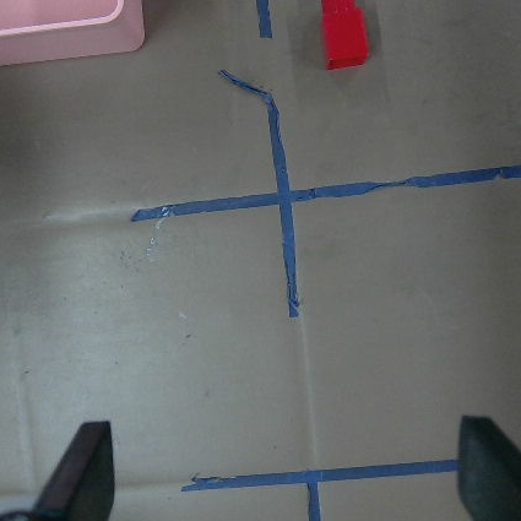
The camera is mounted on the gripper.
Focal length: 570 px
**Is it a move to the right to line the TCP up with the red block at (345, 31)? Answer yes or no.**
Yes

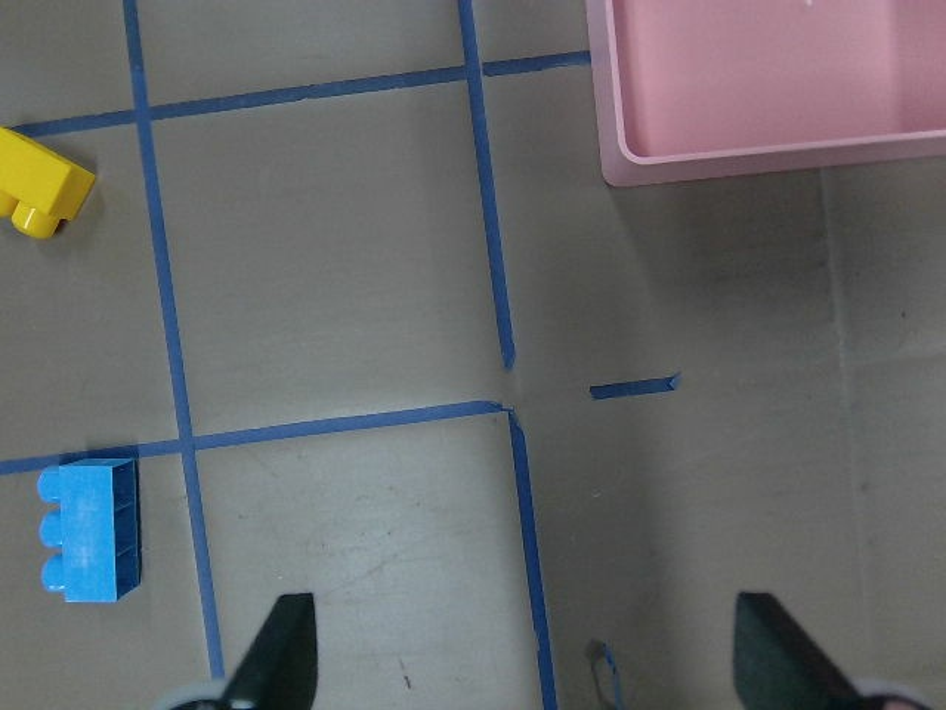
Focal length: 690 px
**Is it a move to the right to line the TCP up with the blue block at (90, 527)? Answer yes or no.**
No

